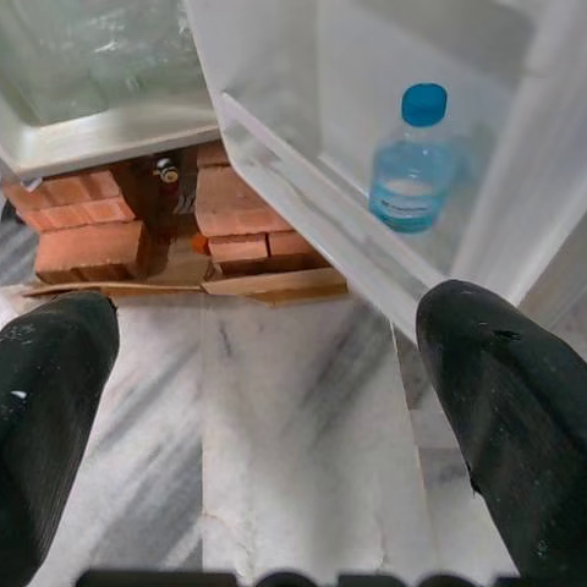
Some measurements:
Prompt: With the gripper opened to 1 cm, will the blue cap at column 424, row 100 fit between the fingers?
[A] Yes
[B] No
Response: [B] No

Prompt: How far is the blue cap at column 424, row 100 from where the picture was taken?
[A] 73.4 cm
[B] 49.3 cm
[C] 33.1 cm
Response: [C] 33.1 cm

